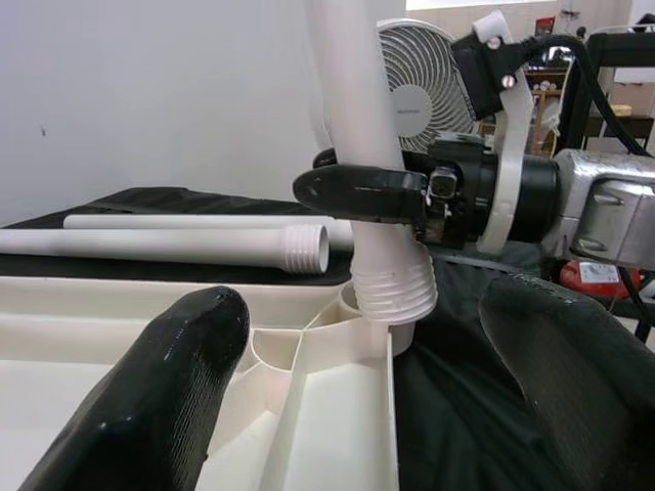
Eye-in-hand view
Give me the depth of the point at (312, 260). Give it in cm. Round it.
approx. 39cm
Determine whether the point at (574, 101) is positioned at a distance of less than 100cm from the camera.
yes
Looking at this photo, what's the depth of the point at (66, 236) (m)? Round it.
approx. 0.44m
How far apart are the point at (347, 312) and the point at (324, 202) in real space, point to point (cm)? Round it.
approx. 10cm
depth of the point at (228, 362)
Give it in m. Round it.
approx. 0.09m
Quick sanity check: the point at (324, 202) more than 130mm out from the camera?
yes
